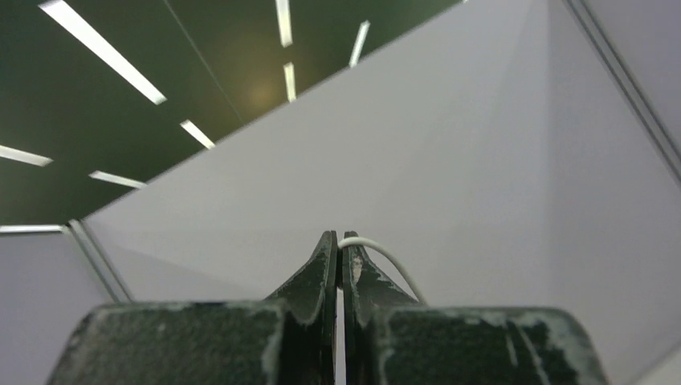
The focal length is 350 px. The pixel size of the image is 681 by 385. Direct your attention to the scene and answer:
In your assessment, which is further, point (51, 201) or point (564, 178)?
point (51, 201)

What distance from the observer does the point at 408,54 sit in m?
0.774

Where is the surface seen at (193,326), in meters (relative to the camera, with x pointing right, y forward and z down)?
(-0.014, 0.032, 0.012)

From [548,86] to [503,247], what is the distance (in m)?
0.394

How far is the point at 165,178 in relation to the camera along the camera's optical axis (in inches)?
27.77

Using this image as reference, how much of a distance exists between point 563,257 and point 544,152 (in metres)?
0.245

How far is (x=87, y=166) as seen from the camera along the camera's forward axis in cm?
257.3

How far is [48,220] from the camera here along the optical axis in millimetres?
2909

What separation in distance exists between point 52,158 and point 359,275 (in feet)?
9.736

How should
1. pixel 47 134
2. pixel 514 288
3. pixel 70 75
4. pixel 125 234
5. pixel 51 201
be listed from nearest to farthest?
1. pixel 125 234
2. pixel 514 288
3. pixel 70 75
4. pixel 47 134
5. pixel 51 201

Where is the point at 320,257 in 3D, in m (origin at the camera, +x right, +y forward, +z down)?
(-0.008, 0.109, 0.020)

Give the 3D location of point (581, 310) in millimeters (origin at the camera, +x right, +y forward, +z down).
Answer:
(538, 782, 268)

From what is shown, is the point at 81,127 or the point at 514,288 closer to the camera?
the point at 514,288

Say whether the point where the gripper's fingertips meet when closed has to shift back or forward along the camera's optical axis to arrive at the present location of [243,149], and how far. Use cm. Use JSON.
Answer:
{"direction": "forward", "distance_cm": 57.6}

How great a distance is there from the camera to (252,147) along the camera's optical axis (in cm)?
72.7

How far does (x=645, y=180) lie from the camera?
0.817 m

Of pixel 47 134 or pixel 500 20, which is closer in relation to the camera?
pixel 500 20

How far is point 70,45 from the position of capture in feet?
5.424

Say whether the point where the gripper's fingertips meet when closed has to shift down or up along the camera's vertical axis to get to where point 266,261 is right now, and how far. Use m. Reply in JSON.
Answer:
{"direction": "down", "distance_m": 0.122}

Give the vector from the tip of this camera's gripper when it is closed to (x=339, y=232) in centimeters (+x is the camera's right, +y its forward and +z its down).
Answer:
(-1.2, 58.9, 6.4)

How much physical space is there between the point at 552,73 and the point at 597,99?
0.127m

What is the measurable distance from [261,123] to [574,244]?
0.755 m

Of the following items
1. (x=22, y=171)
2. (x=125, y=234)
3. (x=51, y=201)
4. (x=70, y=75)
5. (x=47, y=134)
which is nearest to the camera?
(x=125, y=234)

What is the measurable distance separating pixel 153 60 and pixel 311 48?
47.25 inches

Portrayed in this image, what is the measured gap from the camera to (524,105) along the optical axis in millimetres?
797

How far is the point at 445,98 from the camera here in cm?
77.8

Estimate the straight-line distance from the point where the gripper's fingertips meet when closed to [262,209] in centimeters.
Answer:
60.0
